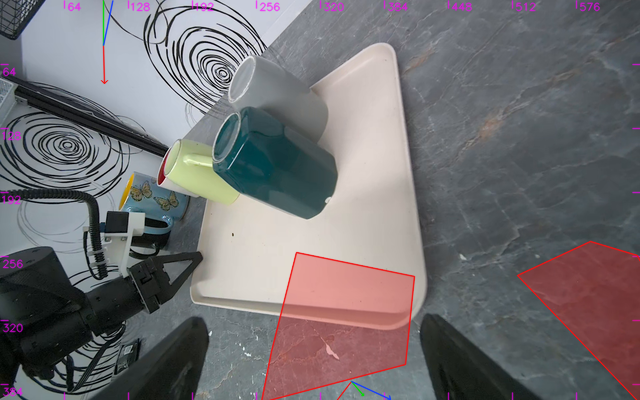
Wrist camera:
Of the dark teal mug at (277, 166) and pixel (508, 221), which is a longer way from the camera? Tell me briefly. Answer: The dark teal mug at (277, 166), by depth.
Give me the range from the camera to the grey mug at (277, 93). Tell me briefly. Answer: 9.7 in.
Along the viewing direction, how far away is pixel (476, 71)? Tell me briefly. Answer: It's about 7.3 in away.
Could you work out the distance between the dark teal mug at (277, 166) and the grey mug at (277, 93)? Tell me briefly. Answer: Around 3.6 in, point to point.
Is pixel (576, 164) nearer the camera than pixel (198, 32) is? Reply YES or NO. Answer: YES
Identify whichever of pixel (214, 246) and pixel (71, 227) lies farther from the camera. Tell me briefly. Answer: Pixel (71, 227) is farther.
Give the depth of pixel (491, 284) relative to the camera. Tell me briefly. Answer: 5.6 in from the camera.
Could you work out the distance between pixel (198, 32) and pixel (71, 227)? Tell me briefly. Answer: Estimated: 24.2 in.
